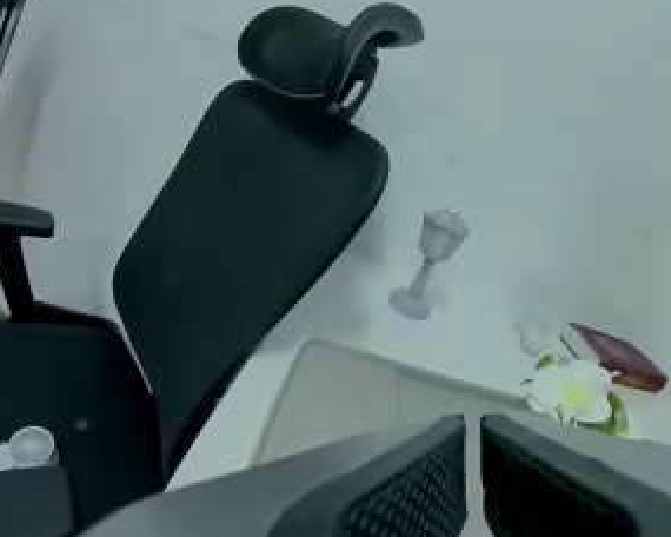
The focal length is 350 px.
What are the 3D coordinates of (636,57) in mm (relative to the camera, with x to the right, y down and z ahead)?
(575, -441, 469)

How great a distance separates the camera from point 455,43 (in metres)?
0.561

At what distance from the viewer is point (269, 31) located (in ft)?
1.702

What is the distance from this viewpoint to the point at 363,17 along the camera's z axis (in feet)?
0.993

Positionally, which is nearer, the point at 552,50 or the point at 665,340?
the point at 552,50

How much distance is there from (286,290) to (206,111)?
505 mm

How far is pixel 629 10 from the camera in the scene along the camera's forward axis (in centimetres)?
44.0

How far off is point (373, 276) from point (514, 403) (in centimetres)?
35.4

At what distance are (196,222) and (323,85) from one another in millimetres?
280

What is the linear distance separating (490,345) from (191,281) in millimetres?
467

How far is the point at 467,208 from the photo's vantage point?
65.5 centimetres

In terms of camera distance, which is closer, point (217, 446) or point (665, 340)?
point (217, 446)

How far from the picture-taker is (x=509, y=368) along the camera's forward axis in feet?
1.673

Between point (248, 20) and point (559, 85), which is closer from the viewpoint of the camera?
point (559, 85)

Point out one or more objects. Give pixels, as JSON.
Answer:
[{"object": "flower", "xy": [580, 392]}]

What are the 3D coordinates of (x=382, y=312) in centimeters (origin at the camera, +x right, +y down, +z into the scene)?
(7.1, 6.9, 55.9)

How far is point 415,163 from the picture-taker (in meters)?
0.651

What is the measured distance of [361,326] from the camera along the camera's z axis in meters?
0.499
